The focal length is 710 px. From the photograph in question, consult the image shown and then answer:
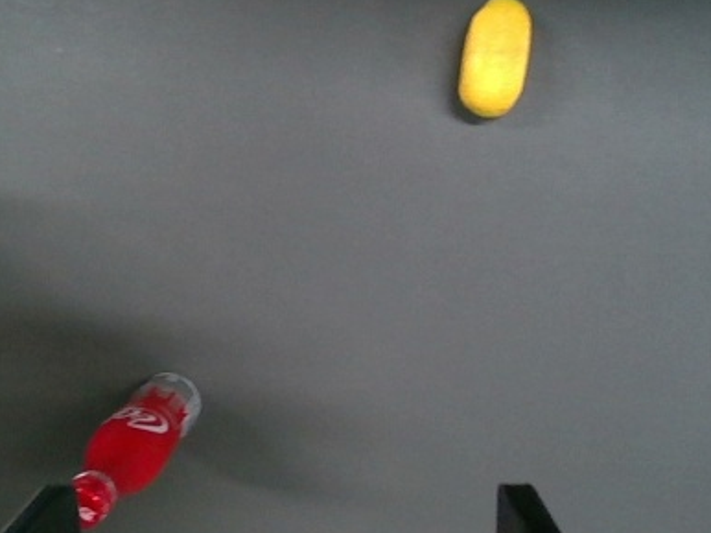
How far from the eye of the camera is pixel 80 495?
408 mm

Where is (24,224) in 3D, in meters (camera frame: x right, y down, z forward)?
(-0.273, -0.035, 0.573)

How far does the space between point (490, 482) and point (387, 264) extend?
0.206 metres

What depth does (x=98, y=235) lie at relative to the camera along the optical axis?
1.885 ft

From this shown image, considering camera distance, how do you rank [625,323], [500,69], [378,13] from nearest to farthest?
1. [500,69]
2. [378,13]
3. [625,323]

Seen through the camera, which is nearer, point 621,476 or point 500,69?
point 500,69

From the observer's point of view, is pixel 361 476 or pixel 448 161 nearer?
pixel 448 161

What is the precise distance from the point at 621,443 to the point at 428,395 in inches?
6.56

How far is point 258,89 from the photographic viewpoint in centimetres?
55.8

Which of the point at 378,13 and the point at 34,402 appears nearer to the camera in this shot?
the point at 378,13

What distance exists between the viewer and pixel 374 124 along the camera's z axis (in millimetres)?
562

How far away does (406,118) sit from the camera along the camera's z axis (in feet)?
1.842

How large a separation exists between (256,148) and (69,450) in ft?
1.005

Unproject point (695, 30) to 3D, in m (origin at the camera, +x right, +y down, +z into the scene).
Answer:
(0.262, -0.183, 0.553)

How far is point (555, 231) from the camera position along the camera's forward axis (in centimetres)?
57.5

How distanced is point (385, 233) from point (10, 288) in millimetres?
317

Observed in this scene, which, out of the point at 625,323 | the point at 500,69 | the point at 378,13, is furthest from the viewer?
the point at 625,323

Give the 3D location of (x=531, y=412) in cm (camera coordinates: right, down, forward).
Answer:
(14.5, 12.1, 59.8)

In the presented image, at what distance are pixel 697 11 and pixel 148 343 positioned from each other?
0.510 meters

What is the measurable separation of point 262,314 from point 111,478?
0.187 metres

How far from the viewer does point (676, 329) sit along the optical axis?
588 mm

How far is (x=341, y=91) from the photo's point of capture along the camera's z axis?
1.831 feet

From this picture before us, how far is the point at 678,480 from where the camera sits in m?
0.607
